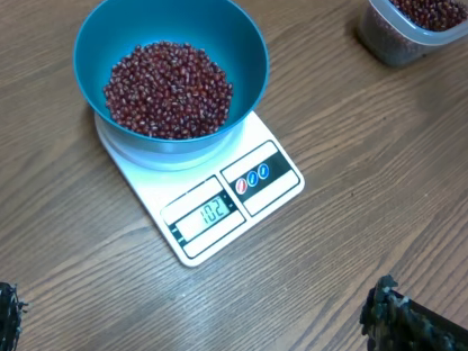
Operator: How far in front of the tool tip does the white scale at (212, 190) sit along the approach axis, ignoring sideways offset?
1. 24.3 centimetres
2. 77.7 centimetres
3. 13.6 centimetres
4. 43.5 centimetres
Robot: 1. 24.3 centimetres
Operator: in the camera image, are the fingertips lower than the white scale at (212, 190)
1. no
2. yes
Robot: 2. yes
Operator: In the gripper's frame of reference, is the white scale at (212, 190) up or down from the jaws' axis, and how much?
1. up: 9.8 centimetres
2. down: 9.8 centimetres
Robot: 2. down: 9.8 centimetres
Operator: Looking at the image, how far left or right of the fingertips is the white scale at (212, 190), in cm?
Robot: right: 1.5 centimetres
